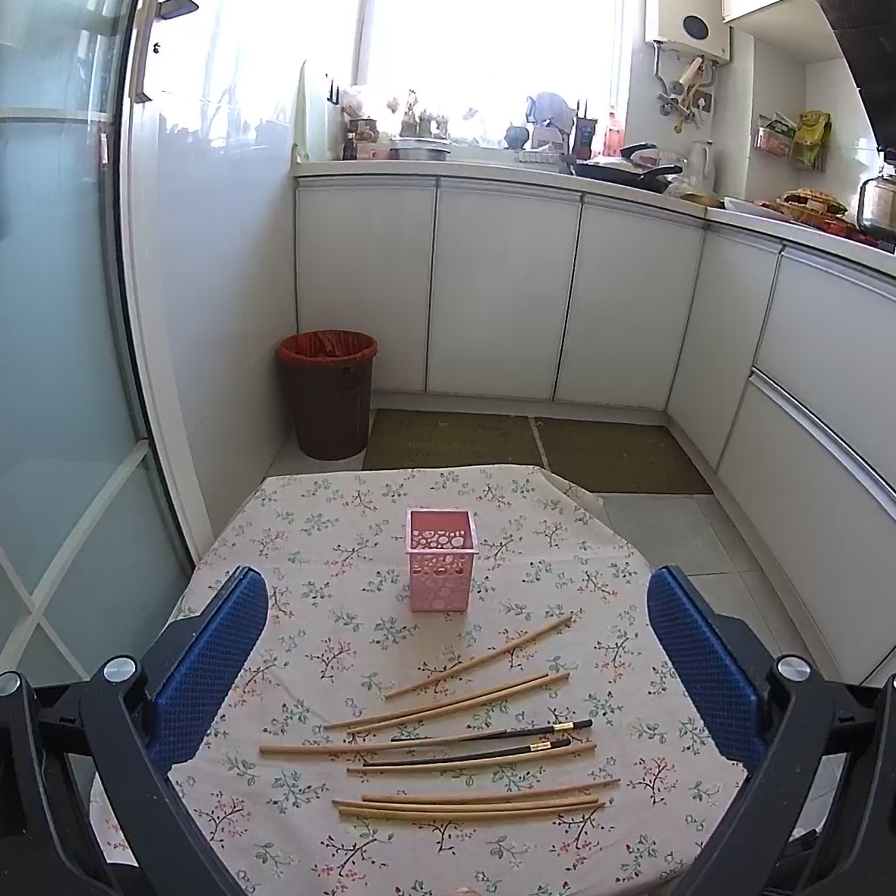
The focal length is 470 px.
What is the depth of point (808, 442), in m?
0.788
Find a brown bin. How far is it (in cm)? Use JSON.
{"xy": [328, 394], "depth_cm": 114.0}
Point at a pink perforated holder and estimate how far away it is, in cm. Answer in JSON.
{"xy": [440, 570], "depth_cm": 49.8}
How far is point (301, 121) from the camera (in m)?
1.013
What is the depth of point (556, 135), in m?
1.424
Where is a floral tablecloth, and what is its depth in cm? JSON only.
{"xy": [324, 546], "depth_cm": 60.9}
